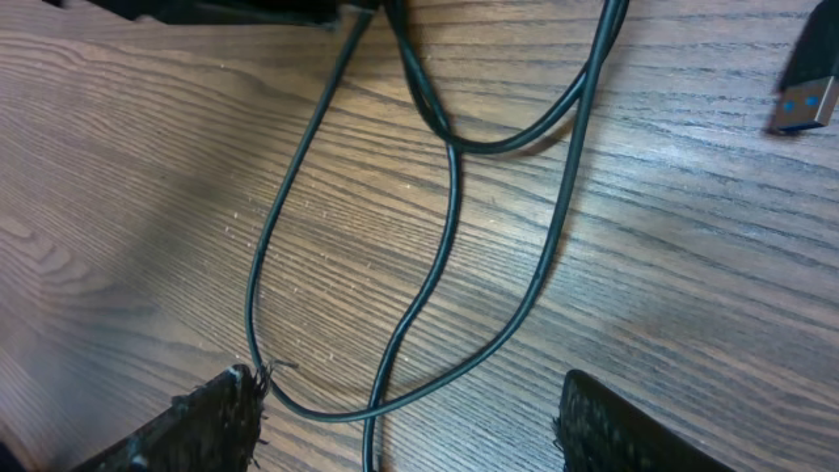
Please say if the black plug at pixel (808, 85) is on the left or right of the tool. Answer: right
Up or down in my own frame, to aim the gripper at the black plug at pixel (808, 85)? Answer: up
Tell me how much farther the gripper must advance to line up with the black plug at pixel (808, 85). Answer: about 5.4cm
